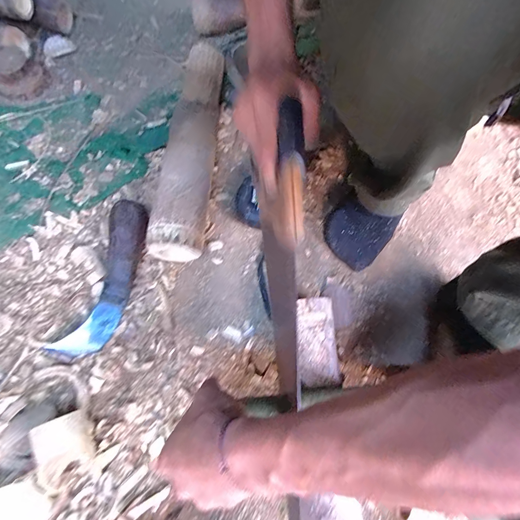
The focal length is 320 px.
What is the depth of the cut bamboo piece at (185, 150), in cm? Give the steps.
Edges: (208, 43), (171, 262)
True span across the view ≈ 34.6 cm
Apparent span = √((208 - 171)² + (262 - 43)²) = 222 px
Depth = focal length · true span / apparent span = 320 · 34.6 / 222 = 49.9 cm
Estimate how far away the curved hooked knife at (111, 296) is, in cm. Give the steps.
Edges: (144, 205), (69, 359)
True span across the view ≈ 23.8 cm
Apparent span = √((144 - 69)² + (359 - 205)²) = 171 px
Depth = focal length · true span / apparent span = 320 · 23.8 / 171 = 44.5 cm
